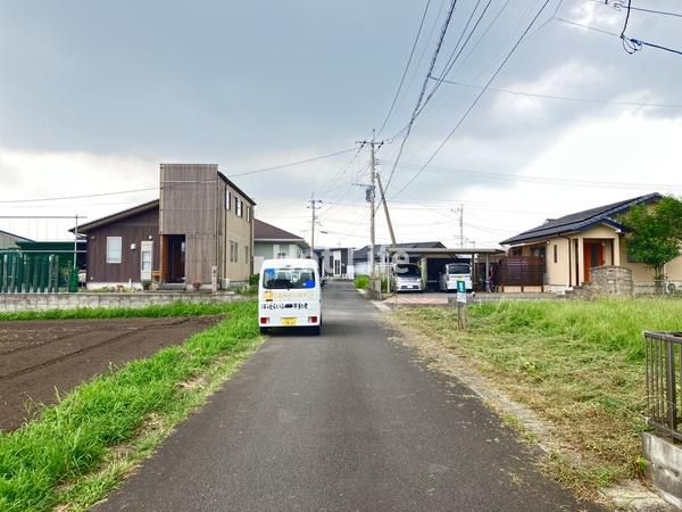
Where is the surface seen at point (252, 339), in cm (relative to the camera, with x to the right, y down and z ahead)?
(-198, 188, 1055)

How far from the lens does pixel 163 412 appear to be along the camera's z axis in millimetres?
5098

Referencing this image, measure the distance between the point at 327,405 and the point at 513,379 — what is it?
2805 millimetres

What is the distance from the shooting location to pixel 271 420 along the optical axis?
477 cm

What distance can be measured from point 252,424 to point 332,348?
15.8 ft

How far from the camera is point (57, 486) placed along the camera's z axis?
3324 millimetres

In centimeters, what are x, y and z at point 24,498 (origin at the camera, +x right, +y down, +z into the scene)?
(-202, 155, 299)

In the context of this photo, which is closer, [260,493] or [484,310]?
[260,493]

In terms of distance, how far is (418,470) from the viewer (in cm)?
353

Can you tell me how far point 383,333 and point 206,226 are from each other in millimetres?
14133

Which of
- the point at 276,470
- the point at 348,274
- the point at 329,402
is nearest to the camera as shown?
the point at 276,470

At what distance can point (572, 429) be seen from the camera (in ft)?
14.4

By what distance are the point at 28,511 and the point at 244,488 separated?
1.31 m

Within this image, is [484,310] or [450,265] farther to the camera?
[450,265]

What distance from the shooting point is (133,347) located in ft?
31.6

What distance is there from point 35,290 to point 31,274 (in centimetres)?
67

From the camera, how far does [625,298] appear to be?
1377 cm

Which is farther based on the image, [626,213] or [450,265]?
[450,265]

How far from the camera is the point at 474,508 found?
297 centimetres

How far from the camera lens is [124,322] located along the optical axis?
1507 cm

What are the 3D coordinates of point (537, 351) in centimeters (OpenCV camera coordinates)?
(342, 166, 819)

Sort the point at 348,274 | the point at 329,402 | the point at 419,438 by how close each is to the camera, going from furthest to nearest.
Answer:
the point at 348,274, the point at 329,402, the point at 419,438

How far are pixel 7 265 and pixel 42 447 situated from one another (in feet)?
61.7
